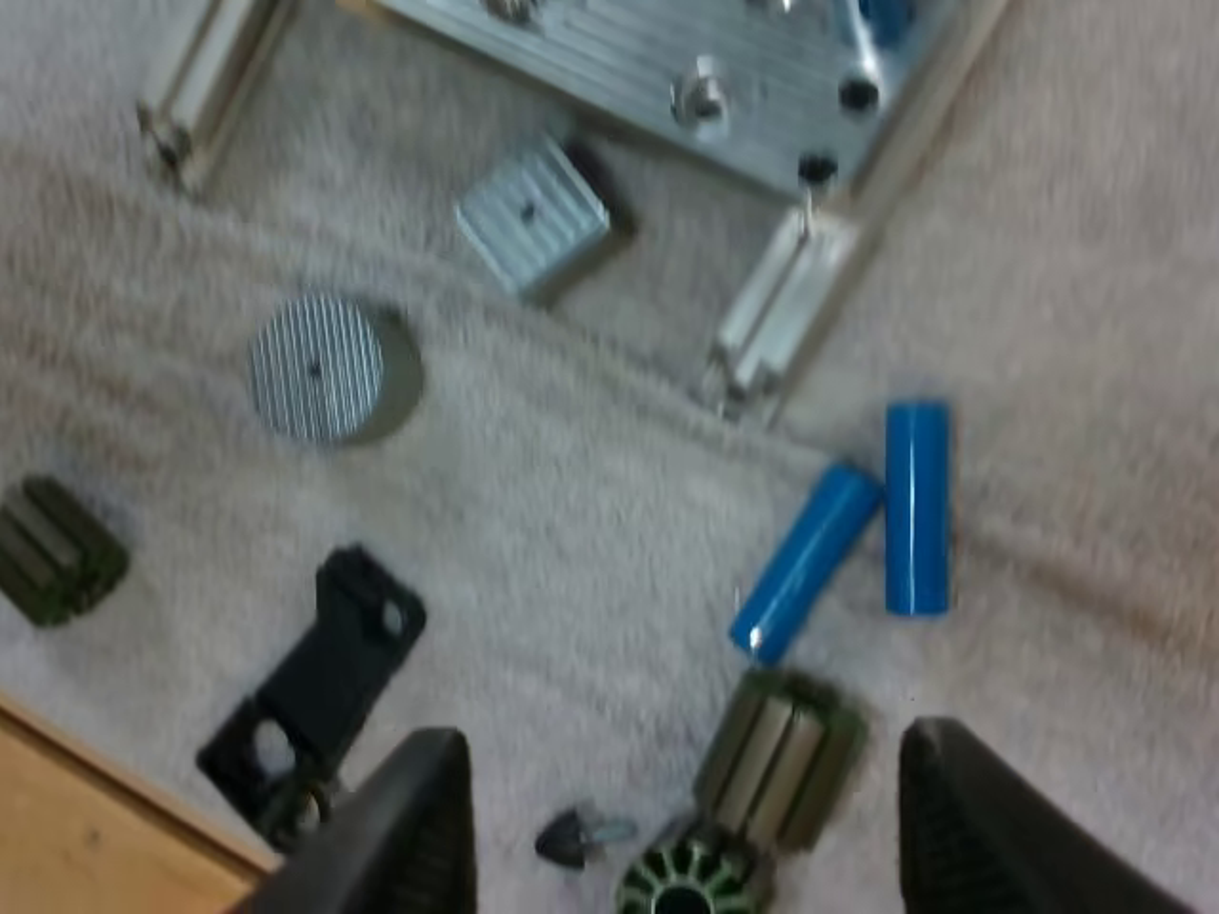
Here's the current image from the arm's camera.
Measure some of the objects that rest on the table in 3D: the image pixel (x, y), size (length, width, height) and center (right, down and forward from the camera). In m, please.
1. round metal cylinder: [778, 760]; [0.045, 0.037, 0.035]; [0.051, 0.088, 0.340] m
2. round metal cylinder: [328, 370]; [0.052, 0.049, 0.028]; [-0.090, -0.027, 0.392] m
3. black plastic bracket: [277, 758]; [0.096, 0.044, 0.018]; [-0.098, 0.082, 0.394] m

